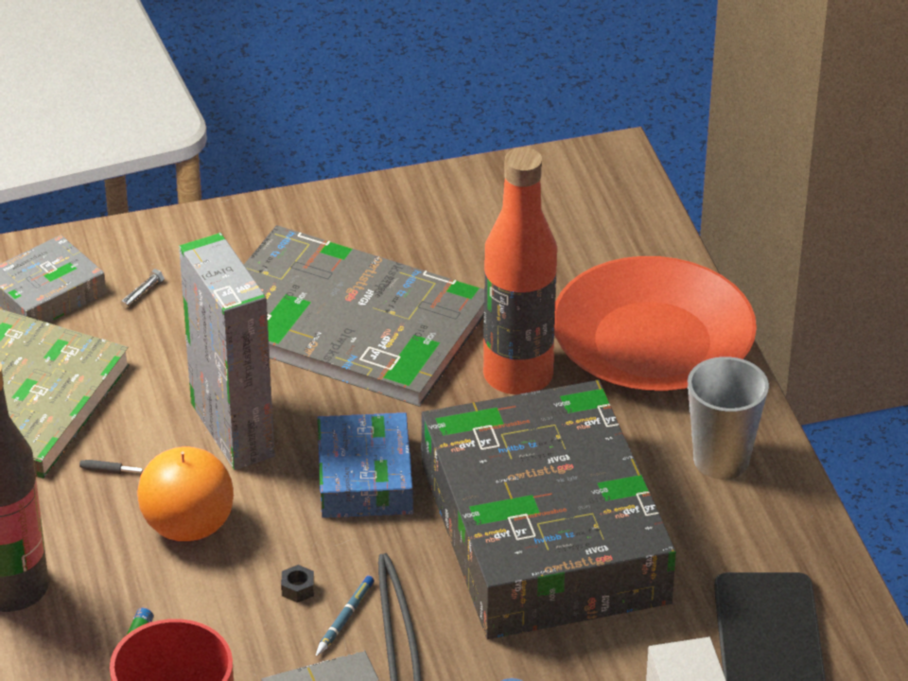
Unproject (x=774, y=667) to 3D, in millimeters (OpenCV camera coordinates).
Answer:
(246, 251, 2276)

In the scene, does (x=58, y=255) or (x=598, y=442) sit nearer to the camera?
(x=598, y=442)

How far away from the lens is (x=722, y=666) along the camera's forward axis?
7.506ft

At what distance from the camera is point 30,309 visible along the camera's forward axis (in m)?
2.563

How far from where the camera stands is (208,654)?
2.177m

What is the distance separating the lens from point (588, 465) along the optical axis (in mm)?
2368

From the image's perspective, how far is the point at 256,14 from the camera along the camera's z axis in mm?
4446

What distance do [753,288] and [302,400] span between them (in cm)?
136.8

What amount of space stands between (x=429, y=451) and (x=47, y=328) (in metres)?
0.373

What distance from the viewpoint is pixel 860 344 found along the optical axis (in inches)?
145.71

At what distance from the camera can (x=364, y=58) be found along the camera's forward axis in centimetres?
436.4

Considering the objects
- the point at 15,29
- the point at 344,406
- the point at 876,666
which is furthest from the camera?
the point at 15,29

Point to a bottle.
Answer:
(520, 284)

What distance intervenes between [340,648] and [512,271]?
13.78 inches

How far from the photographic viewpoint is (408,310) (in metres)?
2.576

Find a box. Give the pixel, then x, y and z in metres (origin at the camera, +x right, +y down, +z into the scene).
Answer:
(227,350), at (-0.181, 0.008, 2.361)

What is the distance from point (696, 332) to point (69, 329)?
54.3 cm

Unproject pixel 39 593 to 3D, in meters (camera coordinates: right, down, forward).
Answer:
(-0.327, 0.199, 2.334)
